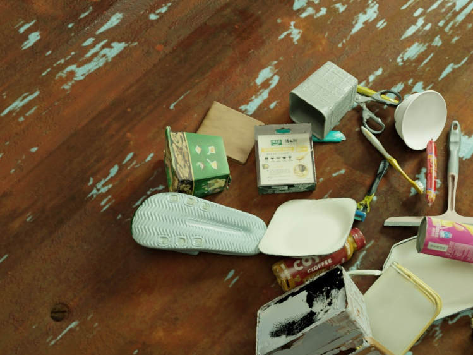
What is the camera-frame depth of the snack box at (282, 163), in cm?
112.3
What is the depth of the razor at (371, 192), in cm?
113.2
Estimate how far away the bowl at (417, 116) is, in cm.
116.0
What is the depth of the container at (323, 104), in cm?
114.2
